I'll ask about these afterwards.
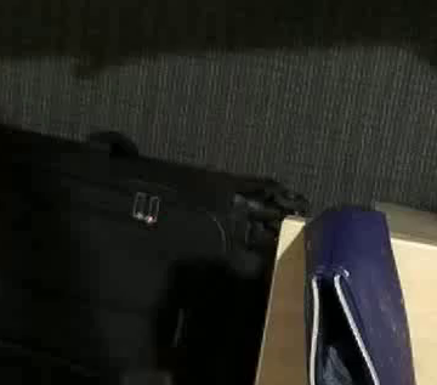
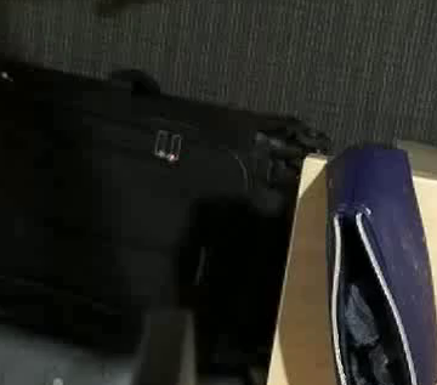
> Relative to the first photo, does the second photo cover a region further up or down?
Down
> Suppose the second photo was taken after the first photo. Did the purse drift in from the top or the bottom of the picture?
The bottom
